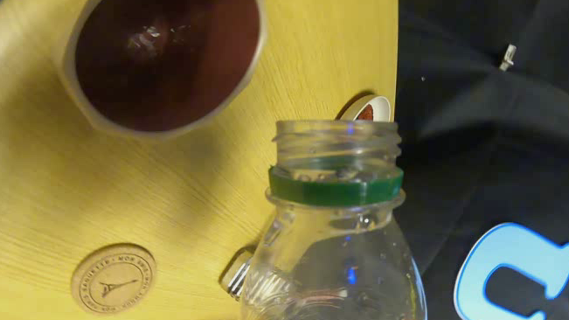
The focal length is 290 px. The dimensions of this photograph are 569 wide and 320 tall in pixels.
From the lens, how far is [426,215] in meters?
0.56

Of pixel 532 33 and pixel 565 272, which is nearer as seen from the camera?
pixel 565 272

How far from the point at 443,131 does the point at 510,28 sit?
45.2 cm

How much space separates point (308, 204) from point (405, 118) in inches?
29.78

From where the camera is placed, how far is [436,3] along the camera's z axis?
672 millimetres

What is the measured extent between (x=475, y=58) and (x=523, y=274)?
2.462ft

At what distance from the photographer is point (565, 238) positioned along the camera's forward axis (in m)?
0.40

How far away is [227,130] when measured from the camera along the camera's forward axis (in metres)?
0.31

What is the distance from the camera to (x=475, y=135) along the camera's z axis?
2.110ft

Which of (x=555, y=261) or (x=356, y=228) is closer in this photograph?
(x=356, y=228)

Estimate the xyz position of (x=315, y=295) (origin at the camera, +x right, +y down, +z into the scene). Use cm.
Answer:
(0.8, 4.7, 7.8)

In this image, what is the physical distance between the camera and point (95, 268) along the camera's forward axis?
0.21m

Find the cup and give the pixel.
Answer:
[165,45]

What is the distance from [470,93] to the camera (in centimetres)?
71.2

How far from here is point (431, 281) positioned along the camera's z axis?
472 mm

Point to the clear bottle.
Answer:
(335, 290)

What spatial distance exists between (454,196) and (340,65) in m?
0.42

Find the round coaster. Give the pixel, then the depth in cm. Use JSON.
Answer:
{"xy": [114, 278], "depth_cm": 23.0}

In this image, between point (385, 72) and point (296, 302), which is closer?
point (296, 302)

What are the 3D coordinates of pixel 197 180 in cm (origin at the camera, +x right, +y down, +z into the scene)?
(-9.5, 2.2, 29.9)
